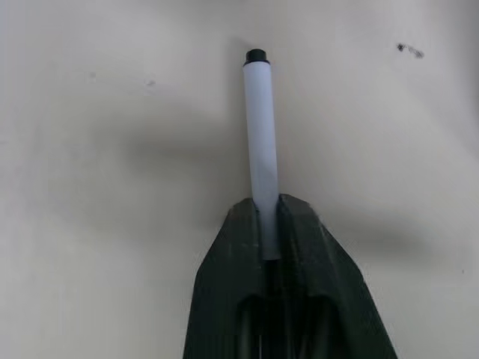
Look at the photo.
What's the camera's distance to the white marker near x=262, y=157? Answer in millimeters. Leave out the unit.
91
